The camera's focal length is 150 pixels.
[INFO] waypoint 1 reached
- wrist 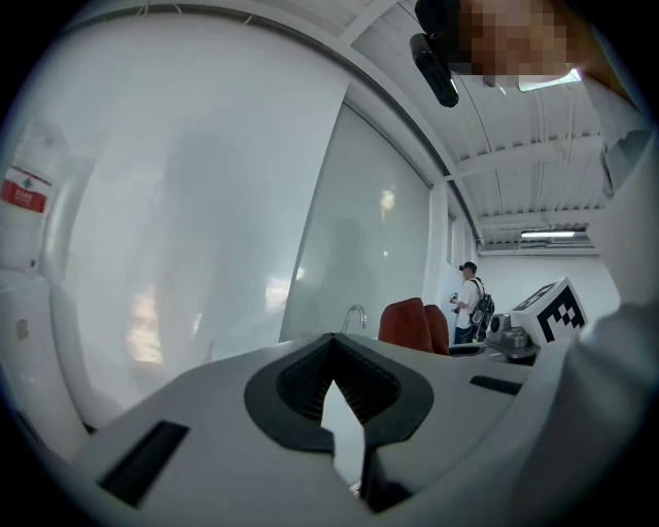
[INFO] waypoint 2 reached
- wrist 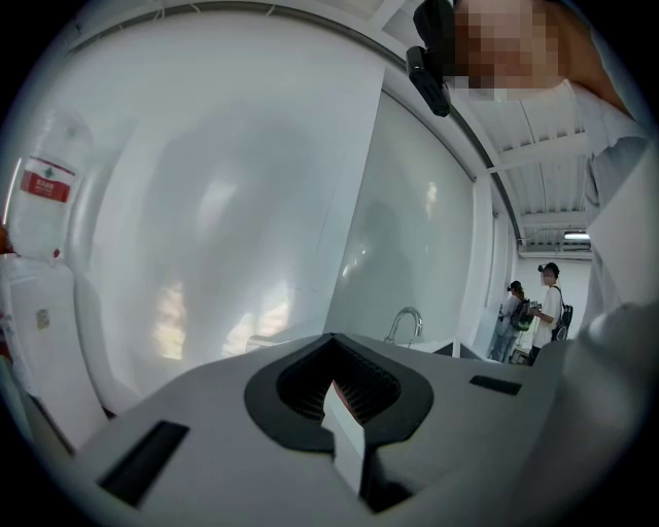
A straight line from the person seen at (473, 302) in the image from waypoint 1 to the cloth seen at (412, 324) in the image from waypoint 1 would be 2.5 m long.
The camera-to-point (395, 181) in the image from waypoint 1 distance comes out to 1.4 m.
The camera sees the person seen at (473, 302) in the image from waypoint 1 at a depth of 1.7 m.
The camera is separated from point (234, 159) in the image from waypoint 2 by 0.4 m.
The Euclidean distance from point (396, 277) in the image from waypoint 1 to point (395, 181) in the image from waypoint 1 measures 0.9 m.
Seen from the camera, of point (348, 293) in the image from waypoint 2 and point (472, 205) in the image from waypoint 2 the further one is point (472, 205) in the image from waypoint 2.
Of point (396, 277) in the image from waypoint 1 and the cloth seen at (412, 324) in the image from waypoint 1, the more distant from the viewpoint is point (396, 277) in the image from waypoint 1.
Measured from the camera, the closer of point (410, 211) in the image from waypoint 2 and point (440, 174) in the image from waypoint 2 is point (410, 211) in the image from waypoint 2.
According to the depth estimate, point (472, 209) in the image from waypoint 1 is 2.2 m from the camera.
